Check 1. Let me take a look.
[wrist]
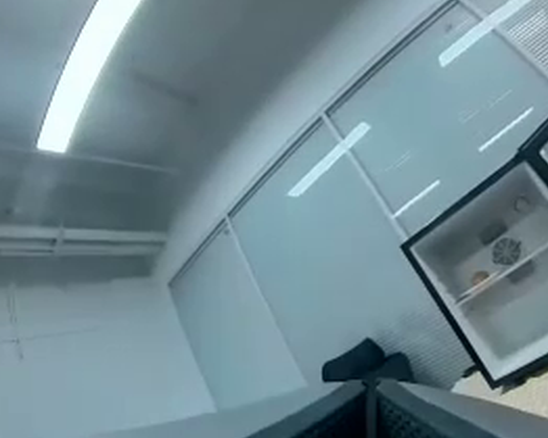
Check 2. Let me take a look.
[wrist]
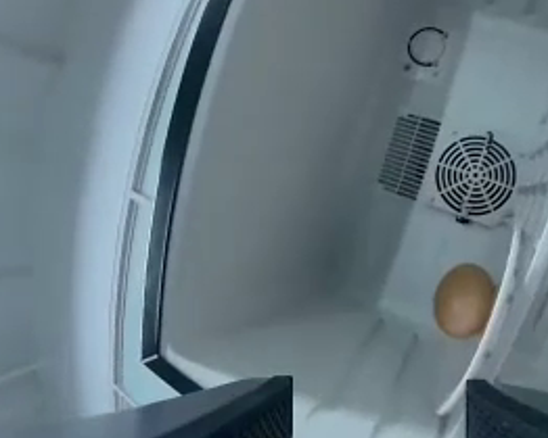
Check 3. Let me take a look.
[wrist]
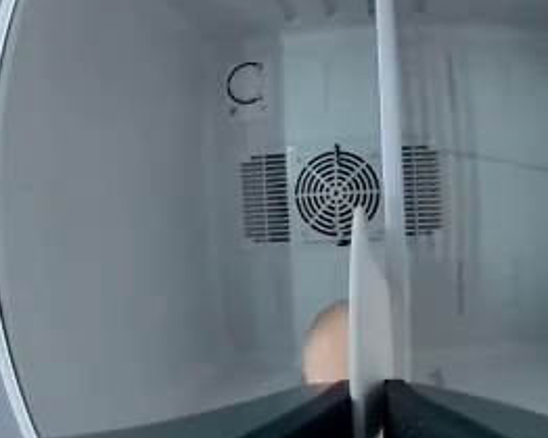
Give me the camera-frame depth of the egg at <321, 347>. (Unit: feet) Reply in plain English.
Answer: Roughly 0.5 ft.
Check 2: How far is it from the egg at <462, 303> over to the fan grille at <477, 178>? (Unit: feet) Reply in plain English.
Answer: I'd say 0.5 ft.
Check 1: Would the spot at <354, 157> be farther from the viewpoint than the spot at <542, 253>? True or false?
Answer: true
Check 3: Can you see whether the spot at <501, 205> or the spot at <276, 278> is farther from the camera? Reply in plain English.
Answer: The spot at <276, 278> is the farther one.
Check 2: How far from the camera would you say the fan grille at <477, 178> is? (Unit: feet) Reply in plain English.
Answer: About 0.9 ft from the camera.
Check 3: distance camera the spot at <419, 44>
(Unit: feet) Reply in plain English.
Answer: It's 0.9 ft away.
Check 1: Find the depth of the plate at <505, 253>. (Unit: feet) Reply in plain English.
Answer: Estimated at 2.5 ft.
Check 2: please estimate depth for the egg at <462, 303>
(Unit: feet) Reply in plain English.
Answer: Looks like 0.6 ft.
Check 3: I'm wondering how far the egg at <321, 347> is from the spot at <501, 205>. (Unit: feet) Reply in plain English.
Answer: It comes to 0.8 ft.
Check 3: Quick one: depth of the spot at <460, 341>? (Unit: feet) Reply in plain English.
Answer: 0.9 ft from the camera.
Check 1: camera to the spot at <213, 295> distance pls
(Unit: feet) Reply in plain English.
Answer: Maybe 8.6 ft.
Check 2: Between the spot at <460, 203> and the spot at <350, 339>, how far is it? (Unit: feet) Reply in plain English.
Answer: That's roughly 0.6 ft.
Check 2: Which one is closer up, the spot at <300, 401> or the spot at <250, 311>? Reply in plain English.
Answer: The spot at <300, 401> is closer.
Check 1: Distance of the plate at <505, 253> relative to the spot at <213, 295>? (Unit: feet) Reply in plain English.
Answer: Straight line: 7.4 ft.
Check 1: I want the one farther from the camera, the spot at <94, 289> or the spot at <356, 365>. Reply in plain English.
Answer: The spot at <94, 289>.
